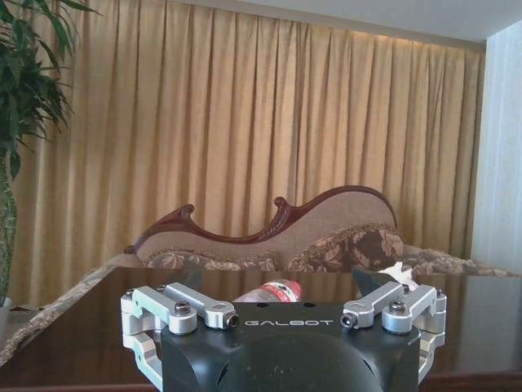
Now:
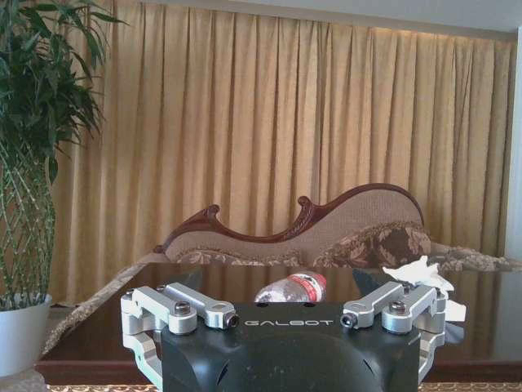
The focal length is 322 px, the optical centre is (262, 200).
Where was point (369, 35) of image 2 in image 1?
[347, 38]
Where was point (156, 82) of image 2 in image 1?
[129, 76]
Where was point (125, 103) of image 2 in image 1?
[96, 96]
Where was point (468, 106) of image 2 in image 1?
[440, 112]
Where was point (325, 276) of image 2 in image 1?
[300, 278]
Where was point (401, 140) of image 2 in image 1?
[376, 143]
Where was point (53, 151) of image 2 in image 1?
[15, 145]
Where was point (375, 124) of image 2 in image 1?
[351, 127]
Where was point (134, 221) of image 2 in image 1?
[105, 220]
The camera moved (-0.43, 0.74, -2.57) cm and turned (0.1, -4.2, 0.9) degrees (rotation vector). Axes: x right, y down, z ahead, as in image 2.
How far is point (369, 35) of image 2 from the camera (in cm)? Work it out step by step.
In image 1: (347, 38)
Lens distortion: small
With the camera's turn undone = (347, 38) rotated by (-0.1, 4.2, -0.9) degrees = (370, 34)
Parallax in x = 370 − 369 = 1 px, too small to triangulate
Estimated depth ≈ 264.0 cm
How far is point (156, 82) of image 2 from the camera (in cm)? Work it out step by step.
In image 1: (129, 76)
Lens distortion: small
With the camera's turn undone = (129, 76) rotated by (-0.1, 4.2, -0.9) degrees = (154, 82)
Parallax in x = 154 − 156 = -2 px, too small to triangulate
Estimated depth ≈ 243.2 cm
